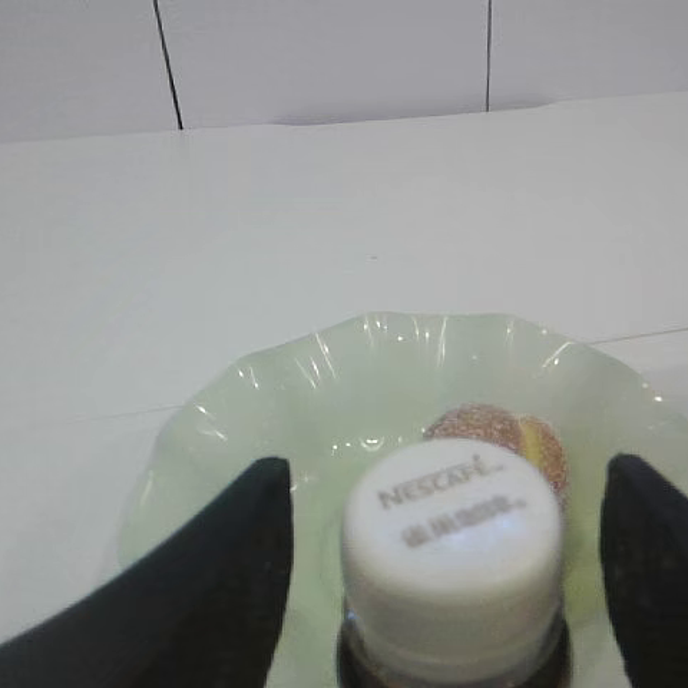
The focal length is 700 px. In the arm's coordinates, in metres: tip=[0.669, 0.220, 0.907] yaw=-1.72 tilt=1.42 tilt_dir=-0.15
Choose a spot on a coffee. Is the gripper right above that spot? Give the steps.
Coffee: pixel (452, 561)
Where the gripper would land: (448, 506)
Gap right in the image ≈ 0.000 m
Gap up in the image ≈ -0.025 m
Image right, in the arm's axes = (cos(yaw), sin(yaw)) = (cos(-1.72), sin(-1.72)) = (-0.149, -0.989)
Image up, in the arm's axes = (-sin(yaw), cos(yaw)) = (0.989, -0.149)
Move = gap right · image right + gap up · image up = 0.000 · (-0.149, -0.989) + (-0.025) · (0.989, -0.149) = (-0.025, 0.004) m
Target = tip + move = (0.669, 0.220) + (-0.025, 0.004) = (0.644, 0.224) m
Length of the move = √((-0.025)² + 0.004²) = 0.025 m
Lined up (within 0.02 m)? 0.025 ≥ 0.02, so no
